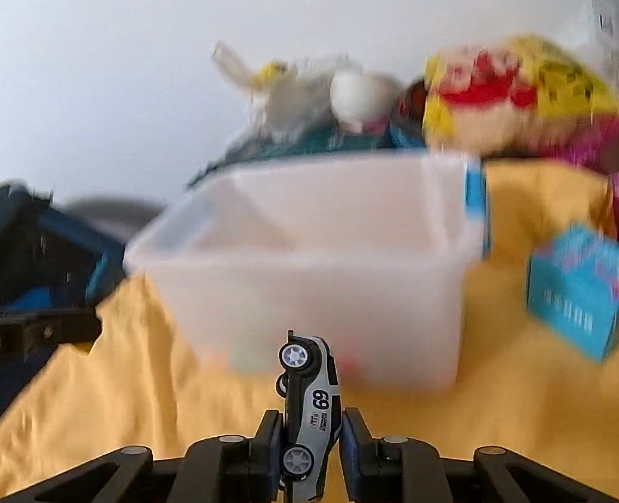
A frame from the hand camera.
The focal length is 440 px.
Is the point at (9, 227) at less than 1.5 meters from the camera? Yes.
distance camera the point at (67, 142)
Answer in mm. 999 millimeters.
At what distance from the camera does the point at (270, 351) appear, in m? 0.362 meters.
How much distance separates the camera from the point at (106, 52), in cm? 83.2 centimeters.
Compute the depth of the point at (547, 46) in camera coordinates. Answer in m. 0.503 meters.
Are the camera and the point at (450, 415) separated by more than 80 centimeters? No.
